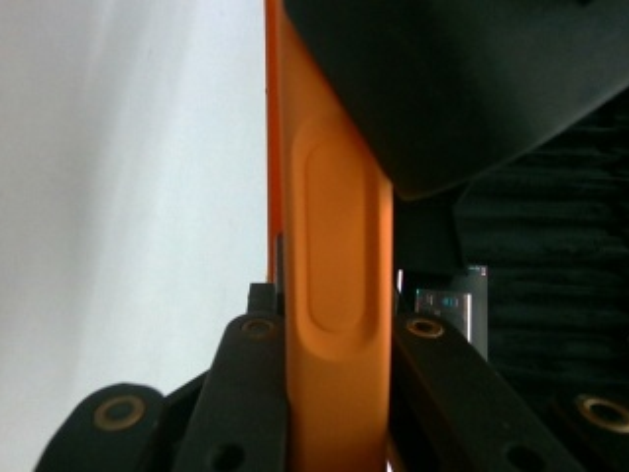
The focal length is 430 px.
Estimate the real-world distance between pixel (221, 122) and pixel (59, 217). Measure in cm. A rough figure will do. 17 cm
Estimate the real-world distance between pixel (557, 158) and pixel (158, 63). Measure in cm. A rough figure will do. 239 cm
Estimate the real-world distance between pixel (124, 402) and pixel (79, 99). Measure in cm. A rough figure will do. 14 cm
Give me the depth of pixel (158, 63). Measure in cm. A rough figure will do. 21 cm
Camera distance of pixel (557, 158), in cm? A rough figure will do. 220 cm
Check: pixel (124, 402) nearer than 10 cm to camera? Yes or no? yes
